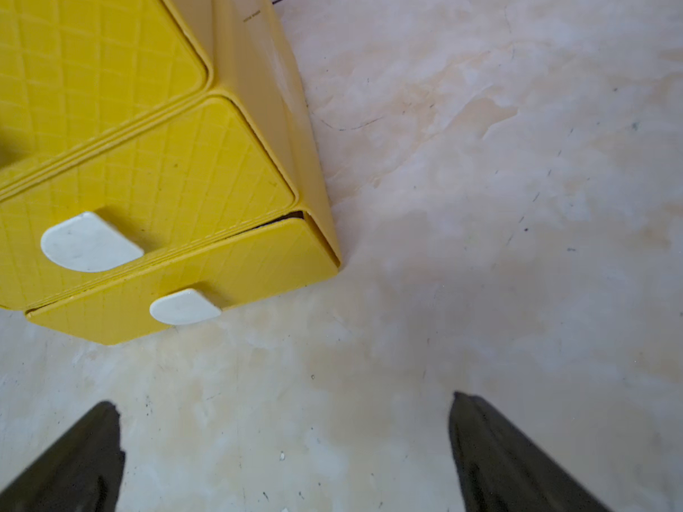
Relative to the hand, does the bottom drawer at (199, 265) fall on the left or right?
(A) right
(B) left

(B)

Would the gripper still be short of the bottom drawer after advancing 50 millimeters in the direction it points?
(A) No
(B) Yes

(B)

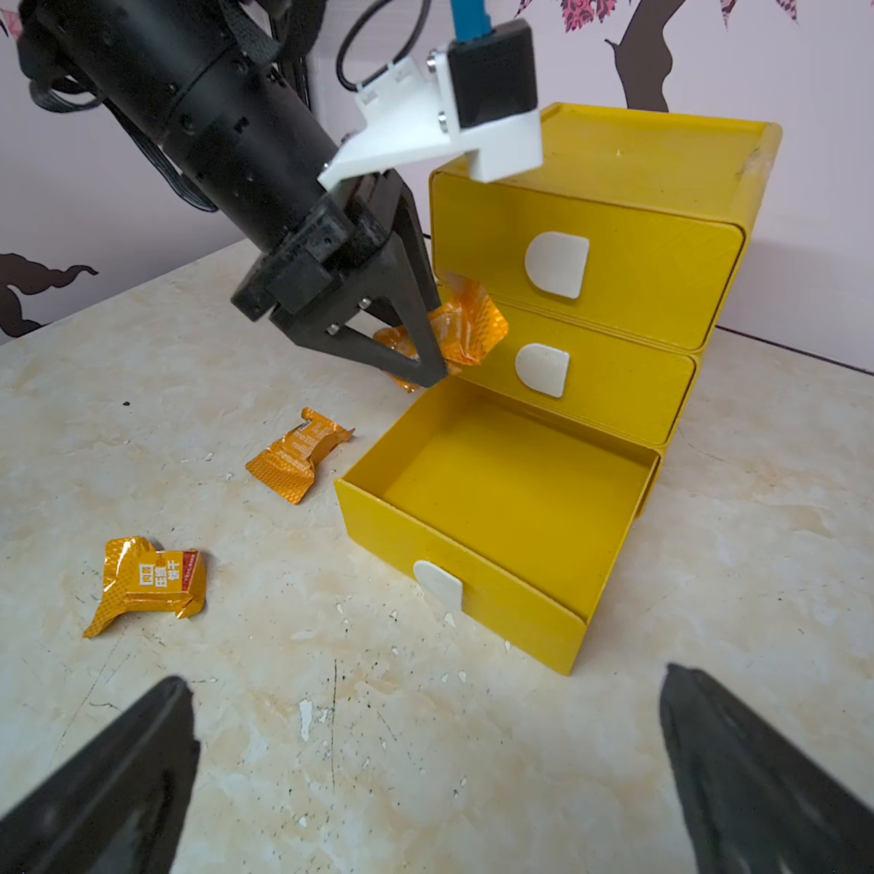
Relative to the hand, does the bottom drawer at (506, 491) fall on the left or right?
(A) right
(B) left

(A)

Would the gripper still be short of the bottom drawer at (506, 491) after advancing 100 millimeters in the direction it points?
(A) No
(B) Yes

(B)

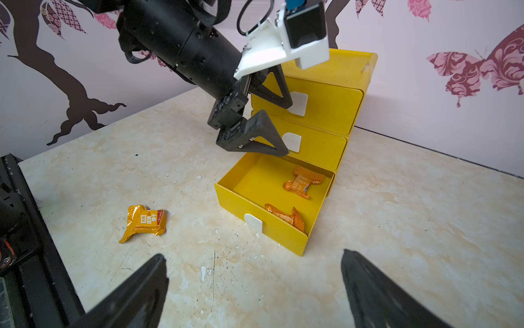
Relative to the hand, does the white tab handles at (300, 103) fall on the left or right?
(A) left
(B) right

(B)

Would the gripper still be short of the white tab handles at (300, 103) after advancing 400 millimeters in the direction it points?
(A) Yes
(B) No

(B)

